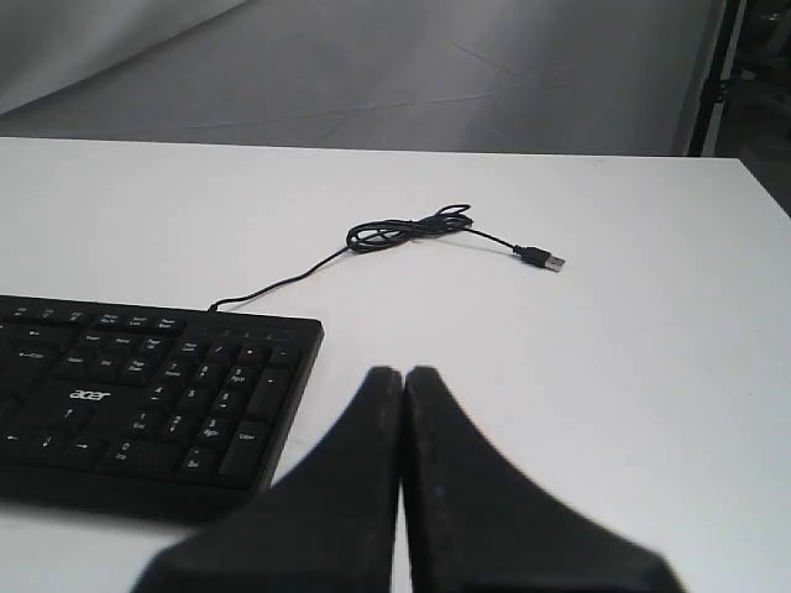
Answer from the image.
(1) do i go right to grab the keyboard near (150, 384)?
Solution: No.
(2) What's the remaining forward stroke to the keyboard near (150, 384)? [cm] Digits only.
Solution: 20.6
